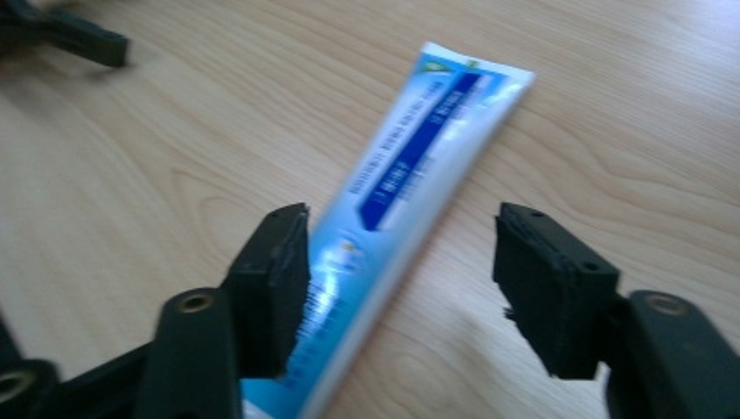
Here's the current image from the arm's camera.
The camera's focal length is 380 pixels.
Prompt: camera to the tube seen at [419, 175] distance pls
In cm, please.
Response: It's 14.9cm away.

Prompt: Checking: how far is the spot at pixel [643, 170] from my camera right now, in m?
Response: About 0.165m from the camera.

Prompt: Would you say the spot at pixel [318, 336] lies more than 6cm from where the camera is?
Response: Yes.

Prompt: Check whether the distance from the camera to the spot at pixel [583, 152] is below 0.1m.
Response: No.

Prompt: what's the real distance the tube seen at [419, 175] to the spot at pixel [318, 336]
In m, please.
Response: Around 0.070m, point to point.

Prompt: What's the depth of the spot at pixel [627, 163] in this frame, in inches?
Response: Around 6.6in.

